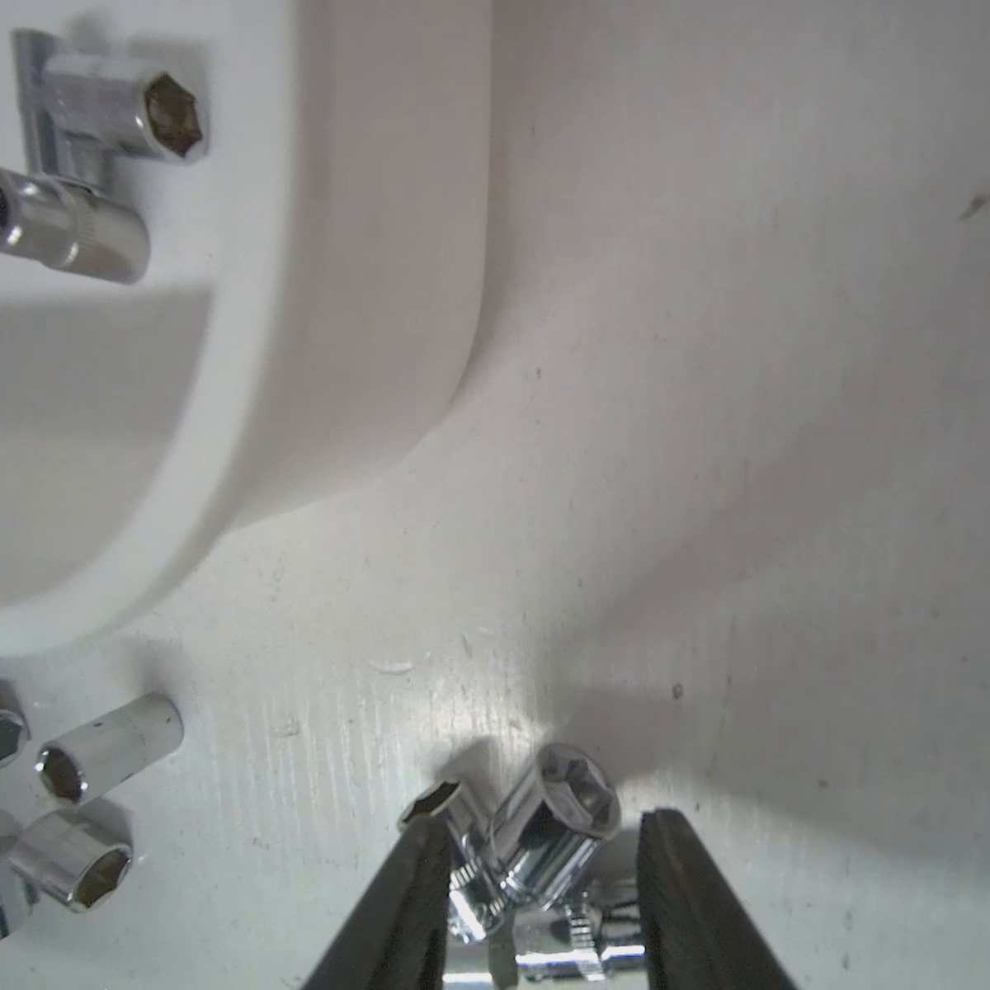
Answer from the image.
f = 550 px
Query: What size is the short socket located at 69,857 along its longest edge?
Result: Physically, the short socket located at 69,857 is about 3.1 centimeters in length.
